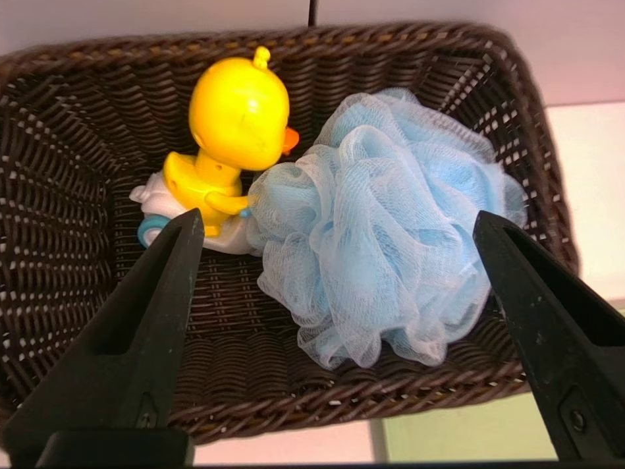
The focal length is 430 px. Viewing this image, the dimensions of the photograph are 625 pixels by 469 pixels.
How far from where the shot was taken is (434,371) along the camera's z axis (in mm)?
207

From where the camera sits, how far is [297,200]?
20.9 centimetres

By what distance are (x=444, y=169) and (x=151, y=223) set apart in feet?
0.537

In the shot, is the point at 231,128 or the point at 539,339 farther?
the point at 231,128

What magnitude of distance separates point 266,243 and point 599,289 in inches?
10.28

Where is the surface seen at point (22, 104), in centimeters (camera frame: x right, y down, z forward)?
(-15.8, -7.1, 22.8)

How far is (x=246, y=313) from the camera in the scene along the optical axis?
0.972 feet

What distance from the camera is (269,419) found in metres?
0.192

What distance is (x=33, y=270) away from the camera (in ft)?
0.733

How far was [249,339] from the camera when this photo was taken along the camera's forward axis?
0.916 feet

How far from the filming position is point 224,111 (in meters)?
0.216

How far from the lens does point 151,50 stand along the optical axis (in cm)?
22.6

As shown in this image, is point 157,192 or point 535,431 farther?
point 535,431

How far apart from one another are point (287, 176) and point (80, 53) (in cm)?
13.0

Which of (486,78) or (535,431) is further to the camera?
(535,431)

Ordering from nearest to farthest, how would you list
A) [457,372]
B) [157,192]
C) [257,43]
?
[457,372], [257,43], [157,192]

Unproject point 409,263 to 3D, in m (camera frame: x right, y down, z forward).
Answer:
(0.045, 0.013, 0.197)

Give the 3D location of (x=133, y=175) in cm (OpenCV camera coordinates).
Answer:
(-13.2, -4.3, 31.0)

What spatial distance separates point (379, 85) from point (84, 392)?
0.804 feet

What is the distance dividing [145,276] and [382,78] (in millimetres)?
215

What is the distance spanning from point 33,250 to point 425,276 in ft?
0.676

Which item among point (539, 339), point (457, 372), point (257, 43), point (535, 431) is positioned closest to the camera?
point (539, 339)

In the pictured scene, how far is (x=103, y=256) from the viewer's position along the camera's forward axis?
286mm
